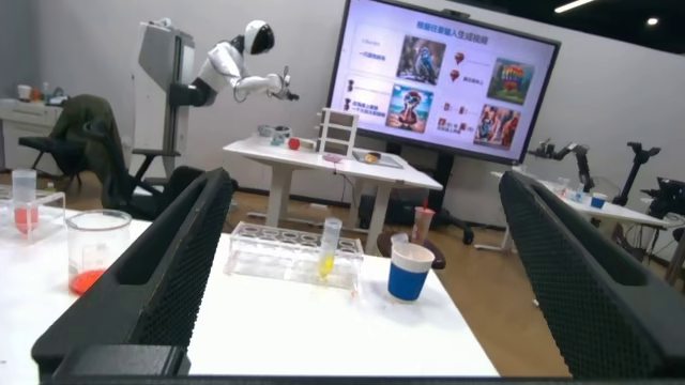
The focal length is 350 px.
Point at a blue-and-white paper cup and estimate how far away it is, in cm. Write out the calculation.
Location: (412, 258)
Opposite edges: (408, 299), (414, 244)
Span in pixels = sqrt((414 - 408)**2 + (299 - 244)**2) = 55 px
True span ~ 10.4 cm
Distance from the camera = focal length * true span / span in pixels = 350 * 10.4 / 55 = 66.2 cm
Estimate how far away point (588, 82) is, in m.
3.31
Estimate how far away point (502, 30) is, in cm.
297.2
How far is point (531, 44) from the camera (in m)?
3.02
